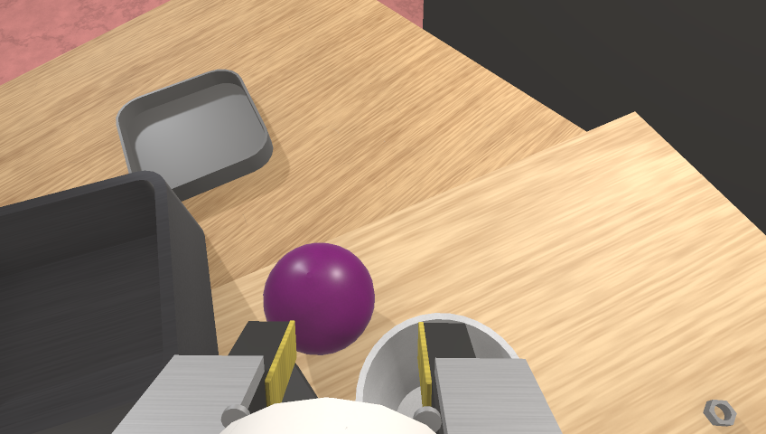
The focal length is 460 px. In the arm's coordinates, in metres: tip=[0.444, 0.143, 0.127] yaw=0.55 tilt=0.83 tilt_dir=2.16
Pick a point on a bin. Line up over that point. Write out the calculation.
Bin: pixel (97, 302)
Spot straight below the gripper: (372, 388)
Offset right in the picture ~ -0.196 m
Offset up in the picture ~ 0.070 m
Picture right, in the arm's axes = (cos(yaw), sin(yaw)) = (cos(0.55), sin(0.55)) = (0.853, 0.523)
Picture up, in the arm's axes = (-sin(yaw), cos(yaw)) = (-0.523, 0.853)
Move = offset right * picture right + offset up * picture up = -0.196 * (0.853, 0.523) + 0.070 * (-0.523, 0.853) = (-0.204, -0.043) m
New position = tip + move = (0.444, 0.143) + (-0.204, -0.043) = (0.240, 0.100) m
Distance to move = sqrt((-0.204)**2 + (-0.043)**2) = 0.208 m
Lined up to begin with (within 0.02 m)? 0.208 >= 0.02, so no
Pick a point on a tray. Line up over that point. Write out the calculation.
Tray: pixel (195, 133)
Spot straight below the gripper: (372, 388)
Offset right in the picture ~ -0.164 m
Offset up in the picture ~ 0.225 m
Picture right, in the arm's axes = (cos(yaw), sin(yaw)) = (cos(0.55), sin(0.55)) = (0.853, 0.523)
Picture up, in the arm's axes = (-sin(yaw), cos(yaw)) = (-0.523, 0.853)
Move = offset right * picture right + offset up * picture up = -0.164 * (0.853, 0.523) + 0.225 * (-0.523, 0.853) = (-0.258, 0.106) m
New position = tip + move = (0.444, 0.143) + (-0.258, 0.106) = (0.186, 0.249) m
Distance to move = sqrt((-0.258)**2 + 0.106**2) = 0.279 m
Lined up to begin with (within 0.02 m)? 0.279 >= 0.02, so no
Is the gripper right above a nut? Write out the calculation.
Nut: pixel (725, 410)
Spot straight below the gripper: (372, 388)
Offset right in the picture ~ 0.197 m
Offset up in the picture ~ 0.002 m
Picture right, in the arm's axes = (cos(yaw), sin(yaw)) = (cos(0.55), sin(0.55)) = (0.853, 0.523)
Picture up, in the arm's axes = (-sin(yaw), cos(yaw)) = (-0.523, 0.853)
Move = offset right * picture right + offset up * picture up = 0.197 * (0.853, 0.523) + 0.002 * (-0.523, 0.853) = (0.167, 0.105) m
New position = tip + move = (0.444, 0.143) + (0.167, 0.105) = (0.611, 0.248) m
Distance to move = sqrt(0.167**2 + 0.105**2) = 0.197 m
Lined up (within 0.02 m)? 0.197 >= 0.02, so no
